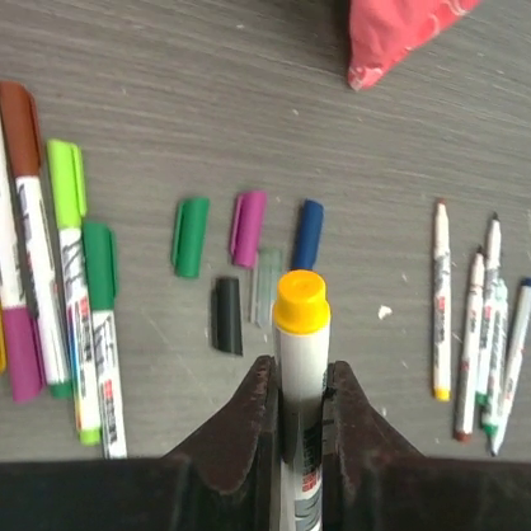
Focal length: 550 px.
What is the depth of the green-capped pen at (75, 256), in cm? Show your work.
True size ≈ 13.9 cm
Opposite edges: (63, 141), (95, 444)
Size in the image = √((95 - 63)² + (444 - 141)²) = 305 px
Distance = focal length × true size / size in the image = 550 × 13.9 / 305 = 25.1 cm
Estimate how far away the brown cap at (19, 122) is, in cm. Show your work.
True size ≈ 4.0 cm
Opposite edges: (12, 82), (29, 174)
Size in the image = √((29 - 12)² + (174 - 82)²) = 94 px
Distance = focal length × true size / size in the image = 550 × 4.0 / 94 = 23.4 cm
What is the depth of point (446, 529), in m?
0.034
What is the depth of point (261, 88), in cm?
30.4
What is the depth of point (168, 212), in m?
0.279
